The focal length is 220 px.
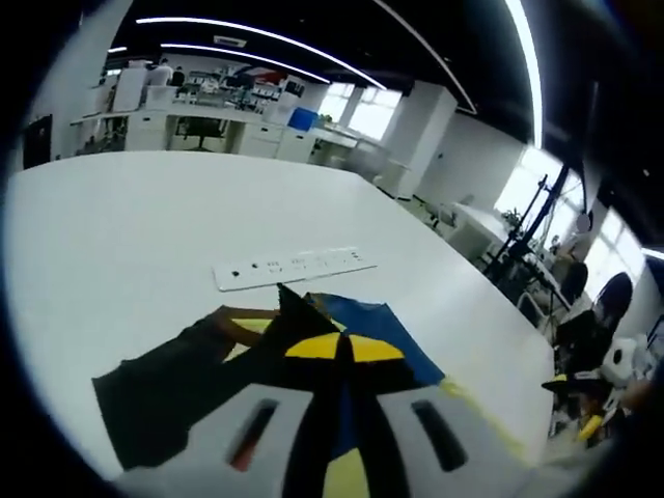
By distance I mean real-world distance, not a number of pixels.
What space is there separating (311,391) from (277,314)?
7.84 inches

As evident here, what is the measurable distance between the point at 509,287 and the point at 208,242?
2.124 m

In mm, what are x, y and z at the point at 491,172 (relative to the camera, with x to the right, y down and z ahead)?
(3274, -1545, 3807)

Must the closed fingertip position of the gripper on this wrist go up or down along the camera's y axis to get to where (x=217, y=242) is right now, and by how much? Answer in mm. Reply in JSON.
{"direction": "up", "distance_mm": 52}

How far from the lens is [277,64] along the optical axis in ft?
14.502

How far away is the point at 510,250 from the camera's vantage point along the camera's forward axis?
2.416ft

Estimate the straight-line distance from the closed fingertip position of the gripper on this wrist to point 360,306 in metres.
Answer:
0.195

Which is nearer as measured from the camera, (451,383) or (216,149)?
(451,383)

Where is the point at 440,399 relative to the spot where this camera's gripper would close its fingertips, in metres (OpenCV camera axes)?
(0.034, 0.000, -0.072)

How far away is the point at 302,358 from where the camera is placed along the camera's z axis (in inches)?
3.40

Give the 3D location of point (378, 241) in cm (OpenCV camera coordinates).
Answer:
(8.9, -0.5, 53.2)

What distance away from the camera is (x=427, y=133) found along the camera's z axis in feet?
12.043

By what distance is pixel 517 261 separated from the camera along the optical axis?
69.4cm

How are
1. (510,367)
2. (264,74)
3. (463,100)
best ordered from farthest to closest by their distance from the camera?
(264,74), (463,100), (510,367)

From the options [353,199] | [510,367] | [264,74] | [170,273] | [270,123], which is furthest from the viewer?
[264,74]

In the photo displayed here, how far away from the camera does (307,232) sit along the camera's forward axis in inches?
17.34

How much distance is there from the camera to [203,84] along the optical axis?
11.353 ft

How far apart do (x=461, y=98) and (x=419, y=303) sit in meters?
5.040

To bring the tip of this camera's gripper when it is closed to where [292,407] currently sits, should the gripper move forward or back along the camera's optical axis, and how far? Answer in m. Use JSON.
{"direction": "back", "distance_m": 0.072}

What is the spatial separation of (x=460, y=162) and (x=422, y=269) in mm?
4911

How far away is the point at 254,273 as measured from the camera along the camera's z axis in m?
0.294

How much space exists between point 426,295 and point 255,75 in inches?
261.75

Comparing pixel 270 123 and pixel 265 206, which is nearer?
pixel 265 206

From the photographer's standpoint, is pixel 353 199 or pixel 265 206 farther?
pixel 353 199

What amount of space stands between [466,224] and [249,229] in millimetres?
2495

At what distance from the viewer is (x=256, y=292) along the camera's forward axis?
0.269m

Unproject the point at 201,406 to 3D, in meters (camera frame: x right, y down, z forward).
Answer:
(-0.122, 0.142, 0.121)
